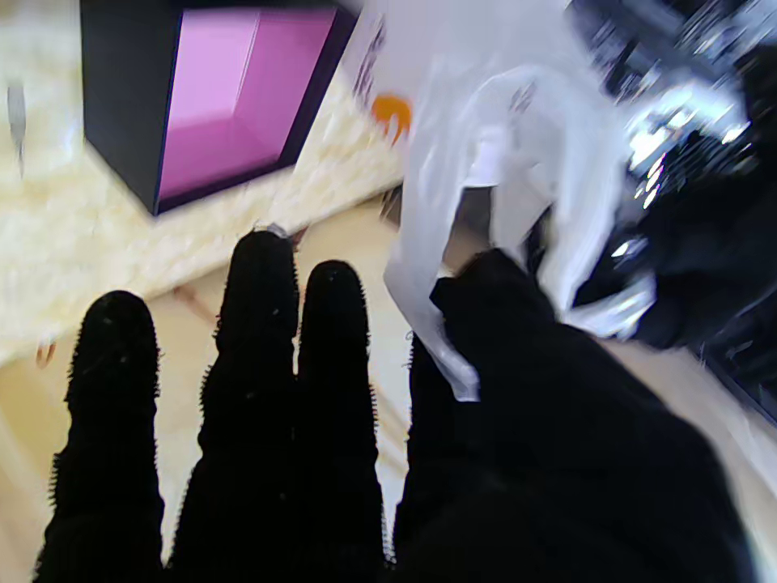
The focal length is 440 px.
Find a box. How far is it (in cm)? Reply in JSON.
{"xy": [207, 79], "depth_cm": 31.3}
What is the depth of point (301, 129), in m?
0.321
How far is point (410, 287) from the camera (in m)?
0.100
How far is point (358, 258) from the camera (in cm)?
71.5
